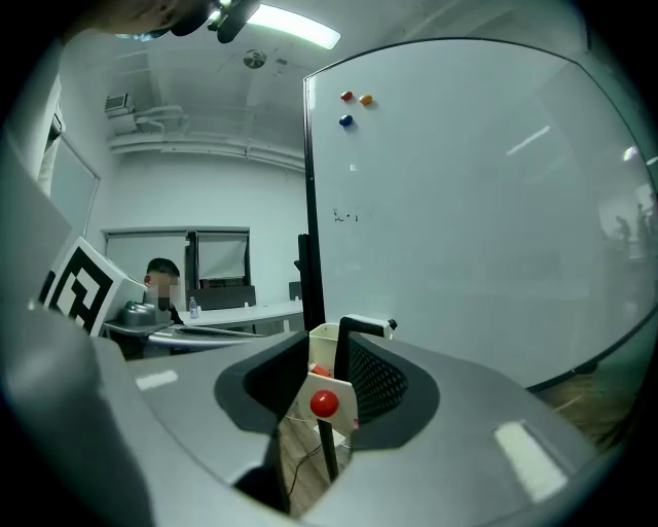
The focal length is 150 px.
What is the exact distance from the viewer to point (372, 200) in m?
0.24

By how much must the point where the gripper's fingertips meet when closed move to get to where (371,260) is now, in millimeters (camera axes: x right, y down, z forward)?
(71, -48, 127)

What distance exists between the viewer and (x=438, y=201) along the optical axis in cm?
19.1

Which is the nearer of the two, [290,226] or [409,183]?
[409,183]

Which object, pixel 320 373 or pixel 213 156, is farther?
pixel 213 156

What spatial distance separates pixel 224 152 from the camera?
156.6 centimetres

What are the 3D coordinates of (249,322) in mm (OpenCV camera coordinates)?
(-713, 579, 1231)

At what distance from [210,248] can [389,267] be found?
2.32 m

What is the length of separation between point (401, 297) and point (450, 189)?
174 millimetres

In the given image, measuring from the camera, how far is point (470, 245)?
6.65 inches

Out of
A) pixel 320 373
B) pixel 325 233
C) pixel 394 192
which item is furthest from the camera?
pixel 325 233

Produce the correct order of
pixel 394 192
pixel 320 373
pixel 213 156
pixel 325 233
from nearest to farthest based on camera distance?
pixel 320 373 < pixel 394 192 < pixel 325 233 < pixel 213 156

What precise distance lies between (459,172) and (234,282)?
7.910ft

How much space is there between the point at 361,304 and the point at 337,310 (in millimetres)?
44

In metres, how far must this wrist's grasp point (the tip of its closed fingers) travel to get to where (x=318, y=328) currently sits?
0.15

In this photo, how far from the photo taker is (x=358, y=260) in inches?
9.58

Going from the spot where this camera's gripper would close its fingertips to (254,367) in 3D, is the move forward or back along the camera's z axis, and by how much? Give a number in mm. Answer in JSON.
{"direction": "back", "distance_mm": 53}

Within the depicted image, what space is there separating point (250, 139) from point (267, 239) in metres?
1.36

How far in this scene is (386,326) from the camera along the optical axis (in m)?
0.15

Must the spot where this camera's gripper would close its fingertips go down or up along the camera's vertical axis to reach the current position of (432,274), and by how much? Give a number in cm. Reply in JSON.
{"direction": "up", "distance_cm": 3.0}

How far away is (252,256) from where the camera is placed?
1925 millimetres

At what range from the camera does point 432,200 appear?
0.640 feet

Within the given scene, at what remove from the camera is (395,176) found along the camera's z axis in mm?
221

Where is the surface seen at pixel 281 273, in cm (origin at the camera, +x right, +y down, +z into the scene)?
(-67.4, 22.1, 209.8)

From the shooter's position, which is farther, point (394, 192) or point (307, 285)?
point (307, 285)

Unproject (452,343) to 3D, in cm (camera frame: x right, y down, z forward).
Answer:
(17.2, 12.0, 16.8)

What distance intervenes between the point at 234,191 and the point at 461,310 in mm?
2410
